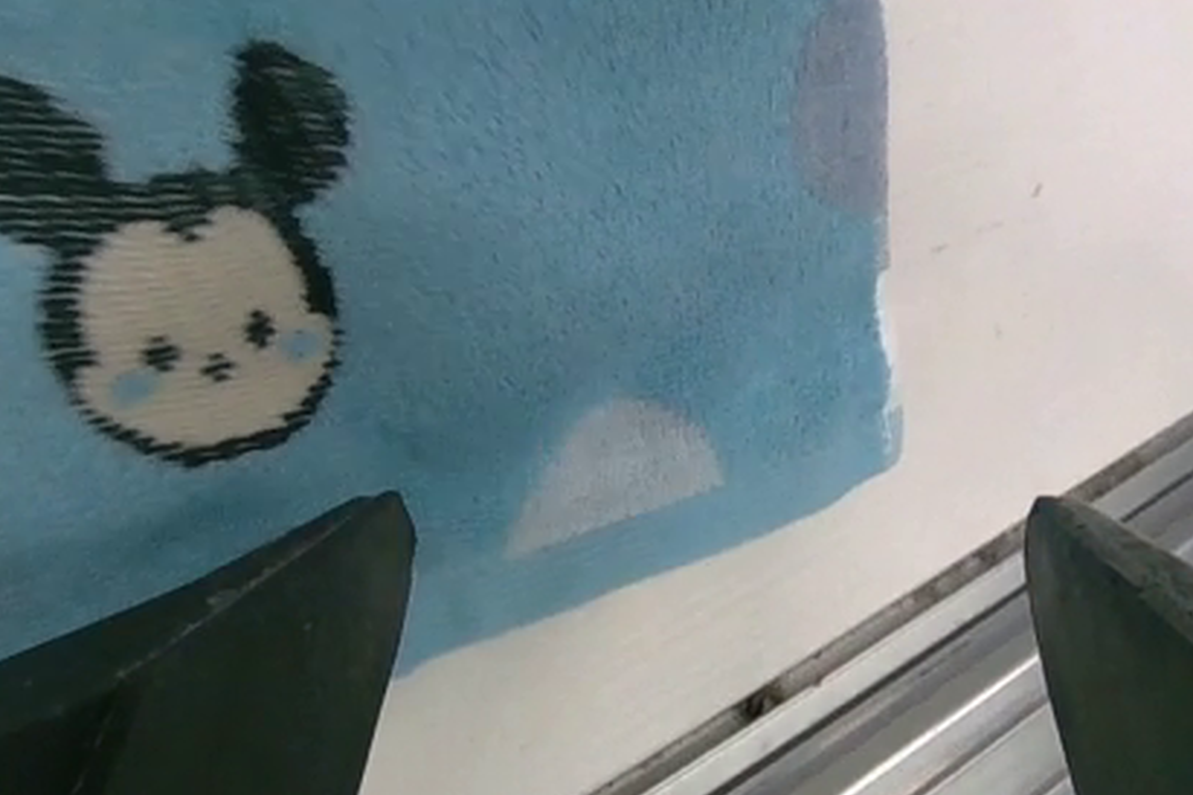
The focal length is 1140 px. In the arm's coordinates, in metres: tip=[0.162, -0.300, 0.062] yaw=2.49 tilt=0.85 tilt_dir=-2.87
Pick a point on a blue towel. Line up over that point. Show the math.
Blue towel: at (355, 82)
Spot straight below the gripper: (546, 429)
Error right in the image ≈ -0.028 m
Error up in the image ≈ 0.057 m
Image right, in the arm's axes = (cos(yaw), sin(yaw)) = (cos(2.49), sin(2.49)) = (-0.795, 0.606)
Image up, in the arm's axes = (-sin(yaw), cos(yaw)) = (-0.606, -0.795)
Move = error right × image right + error up × image up = -0.028 × (-0.795, 0.606) + 0.057 × (-0.606, -0.795) = (-0.012, -0.062) m
Goal = tip + move = (0.162, -0.300) + (-0.012, -0.062) = (0.150, -0.362) m
Length of the move = √((-0.012)² + (-0.062)²) = 0.063 m
Lined up already (within 0.02 m)? 0.063 ≥ 0.02, so no
